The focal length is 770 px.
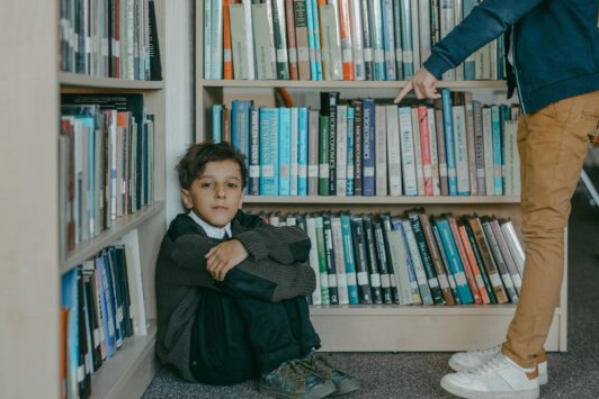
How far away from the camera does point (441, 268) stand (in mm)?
2340

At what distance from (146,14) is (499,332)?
4.49 feet

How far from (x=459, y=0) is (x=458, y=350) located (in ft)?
3.44

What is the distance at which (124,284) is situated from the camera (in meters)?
1.97

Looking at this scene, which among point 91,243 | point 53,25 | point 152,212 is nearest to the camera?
point 53,25

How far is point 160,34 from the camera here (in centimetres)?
212

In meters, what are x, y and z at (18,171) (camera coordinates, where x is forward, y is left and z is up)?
(1.29, 0.47, 0.05)

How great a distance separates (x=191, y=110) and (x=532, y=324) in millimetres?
1189

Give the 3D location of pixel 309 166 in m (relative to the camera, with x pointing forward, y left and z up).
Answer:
(2.34, -0.03, 0.10)

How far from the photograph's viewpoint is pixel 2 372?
1317 mm

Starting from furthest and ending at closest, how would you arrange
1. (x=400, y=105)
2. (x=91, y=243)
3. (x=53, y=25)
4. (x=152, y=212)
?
(x=400, y=105) → (x=152, y=212) → (x=91, y=243) → (x=53, y=25)

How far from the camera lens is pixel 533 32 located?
75.1 inches

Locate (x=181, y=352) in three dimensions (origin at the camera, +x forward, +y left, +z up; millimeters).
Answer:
(2006, 306, -398)

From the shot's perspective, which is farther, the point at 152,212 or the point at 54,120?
the point at 152,212

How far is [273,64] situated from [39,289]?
1198 millimetres

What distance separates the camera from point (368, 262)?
2.34 meters

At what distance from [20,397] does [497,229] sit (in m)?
1.50

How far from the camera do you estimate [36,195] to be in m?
1.30

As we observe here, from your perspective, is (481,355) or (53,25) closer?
(53,25)

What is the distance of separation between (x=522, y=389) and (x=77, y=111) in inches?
48.9

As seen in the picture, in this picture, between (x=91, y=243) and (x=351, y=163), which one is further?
(x=351, y=163)

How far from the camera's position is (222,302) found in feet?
6.51

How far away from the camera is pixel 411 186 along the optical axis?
234 centimetres
